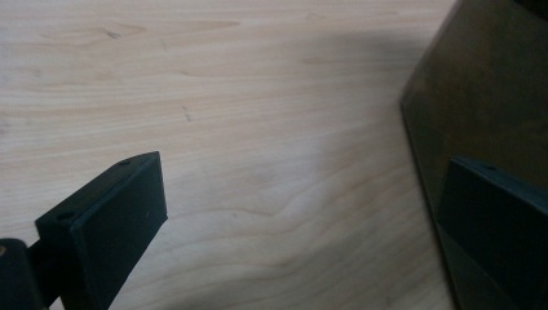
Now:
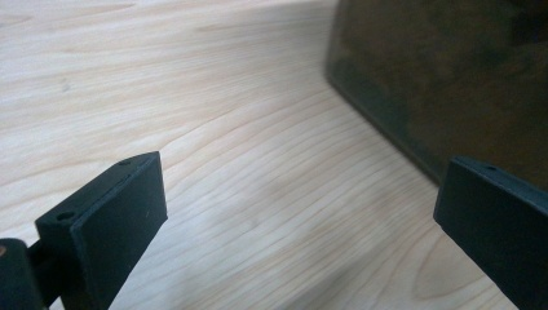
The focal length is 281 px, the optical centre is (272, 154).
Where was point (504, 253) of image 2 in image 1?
on the gripper
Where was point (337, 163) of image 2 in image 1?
hidden
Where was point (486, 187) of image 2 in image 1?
on the gripper
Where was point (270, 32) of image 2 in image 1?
[373, 73]
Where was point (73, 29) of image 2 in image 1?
[185, 46]
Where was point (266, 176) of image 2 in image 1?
[388, 245]
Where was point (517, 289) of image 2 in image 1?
on the gripper
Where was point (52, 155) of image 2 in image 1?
[186, 196]
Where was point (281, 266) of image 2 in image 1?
out of view
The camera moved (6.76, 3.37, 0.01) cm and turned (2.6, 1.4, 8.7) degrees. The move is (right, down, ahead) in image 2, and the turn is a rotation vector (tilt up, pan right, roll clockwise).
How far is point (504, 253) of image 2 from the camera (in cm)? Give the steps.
In image 1: it moves with the camera, so can't triangulate
Estimated depth ≈ 6.8 cm
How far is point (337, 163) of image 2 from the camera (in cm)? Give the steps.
In image 1: hidden, so can't triangulate
Estimated depth ≈ 15.6 cm
